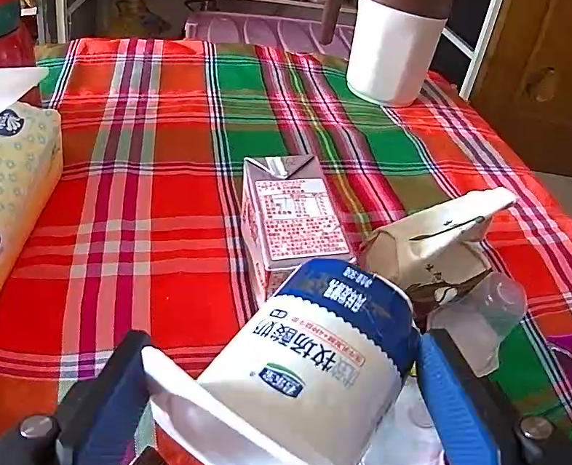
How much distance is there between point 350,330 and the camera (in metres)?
0.109

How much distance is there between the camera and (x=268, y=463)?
98mm

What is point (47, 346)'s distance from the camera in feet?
0.588

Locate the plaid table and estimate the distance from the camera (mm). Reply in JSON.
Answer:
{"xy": [160, 169], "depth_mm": 281}

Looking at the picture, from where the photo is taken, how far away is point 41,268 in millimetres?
207

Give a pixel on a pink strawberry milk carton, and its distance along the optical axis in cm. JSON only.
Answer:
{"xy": [291, 213], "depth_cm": 19.3}

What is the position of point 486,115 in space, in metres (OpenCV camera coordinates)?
(0.615, -0.355, 1.244)

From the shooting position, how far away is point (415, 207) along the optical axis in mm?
296

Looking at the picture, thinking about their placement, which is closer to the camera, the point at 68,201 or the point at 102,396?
the point at 102,396

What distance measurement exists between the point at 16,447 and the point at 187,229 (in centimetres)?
18.8

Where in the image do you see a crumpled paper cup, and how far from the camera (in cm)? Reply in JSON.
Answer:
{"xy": [437, 249], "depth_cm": 20.5}

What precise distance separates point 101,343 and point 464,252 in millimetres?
205

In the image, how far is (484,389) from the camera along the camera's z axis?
87 millimetres

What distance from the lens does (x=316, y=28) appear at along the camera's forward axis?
1.120 m

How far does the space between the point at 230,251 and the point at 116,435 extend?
0.160 metres

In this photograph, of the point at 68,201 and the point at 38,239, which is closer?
the point at 38,239

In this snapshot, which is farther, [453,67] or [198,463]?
[453,67]

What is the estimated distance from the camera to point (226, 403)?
9.5 cm

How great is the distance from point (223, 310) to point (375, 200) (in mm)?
134

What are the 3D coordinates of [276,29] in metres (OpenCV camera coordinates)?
(-0.025, -0.516, 1.060)

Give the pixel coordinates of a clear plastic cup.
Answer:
(480, 315)
